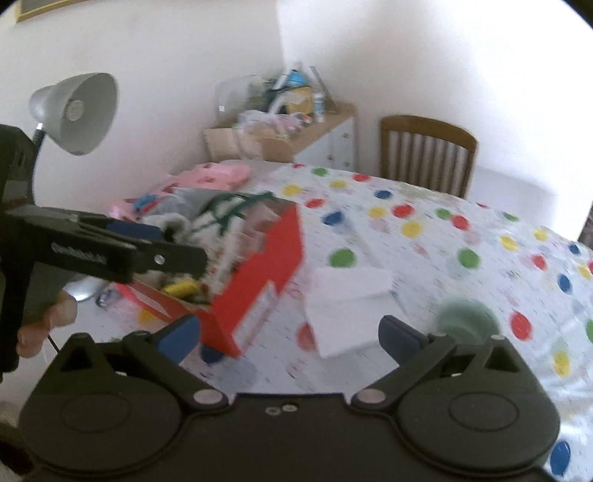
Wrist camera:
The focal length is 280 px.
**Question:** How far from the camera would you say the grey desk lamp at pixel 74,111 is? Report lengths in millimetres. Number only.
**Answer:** 286

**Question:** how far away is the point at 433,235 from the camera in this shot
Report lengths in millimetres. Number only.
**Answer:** 460

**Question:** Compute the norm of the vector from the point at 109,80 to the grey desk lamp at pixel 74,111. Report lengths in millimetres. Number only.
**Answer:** 73

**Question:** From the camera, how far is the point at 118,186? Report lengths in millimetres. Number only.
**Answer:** 655

